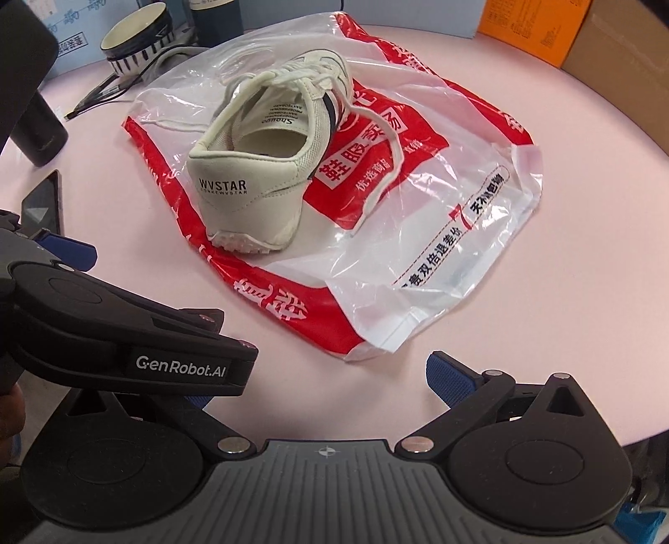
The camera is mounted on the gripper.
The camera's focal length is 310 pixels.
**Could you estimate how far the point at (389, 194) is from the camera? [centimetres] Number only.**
23.1

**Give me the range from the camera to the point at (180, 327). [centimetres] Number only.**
9.3

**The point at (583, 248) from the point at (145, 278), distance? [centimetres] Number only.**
39.3

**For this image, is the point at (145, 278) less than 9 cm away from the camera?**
No

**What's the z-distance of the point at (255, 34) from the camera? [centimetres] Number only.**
27.4

